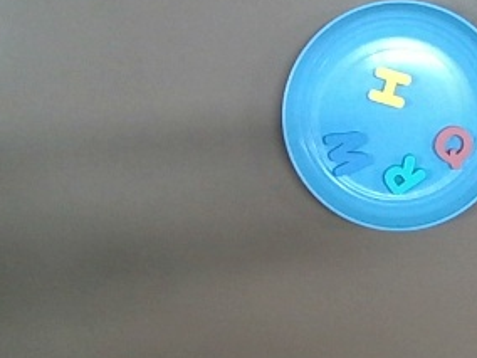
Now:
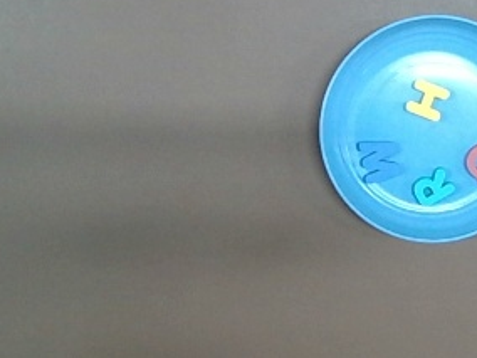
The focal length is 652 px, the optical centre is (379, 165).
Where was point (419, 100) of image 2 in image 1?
[381, 87]
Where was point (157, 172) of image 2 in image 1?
[125, 182]
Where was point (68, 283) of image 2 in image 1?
[48, 300]
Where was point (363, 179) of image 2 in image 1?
[332, 172]
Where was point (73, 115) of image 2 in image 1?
[36, 132]
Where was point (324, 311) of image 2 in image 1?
[307, 308]
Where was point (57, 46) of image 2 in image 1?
[14, 64]
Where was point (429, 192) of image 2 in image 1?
[400, 180]
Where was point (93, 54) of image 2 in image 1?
[50, 69]
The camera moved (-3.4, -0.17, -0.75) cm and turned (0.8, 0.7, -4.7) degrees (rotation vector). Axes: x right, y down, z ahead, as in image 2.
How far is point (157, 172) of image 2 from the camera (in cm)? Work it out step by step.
Match in image 1: (125, 182)
Lens distortion: small
Corrected for the turn = (125, 182) rotated by (-0.8, -0.7, 4.7) degrees = (115, 170)
Disparity in x = 115 − 157 = -42 px
Pixels from centre = 115 − 379 = -264 px
Depth = (focal length × move right − pixels from centre × move ahead) ÷ disparity = (652 × (-3.4) − (-264) × (-0.75)) ÷ (-42) = (-2216.8 − 198) ÷ (-42) = -2414.8 ÷ (-42) = 57.5 cm
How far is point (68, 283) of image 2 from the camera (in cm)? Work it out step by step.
Match in image 1: (48, 300)
Lens distortion: small
Corrected for the turn = (48, 300) rotated by (-0.8, -0.7, 4.7) degrees = (27, 282)
Disparity in x = 27 − 68 = -41 px
Pixels from centre = 27 − 379 = -352 px
Depth = (focal length × move right − pixels from centre × move ahead) ÷ disparity = (652 × (-3.4) − (-352) × (-0.75)) ÷ (-41) = (-2216.8 − 264) ÷ (-41) = -2480.8 ÷ (-41) = 60.5 cm
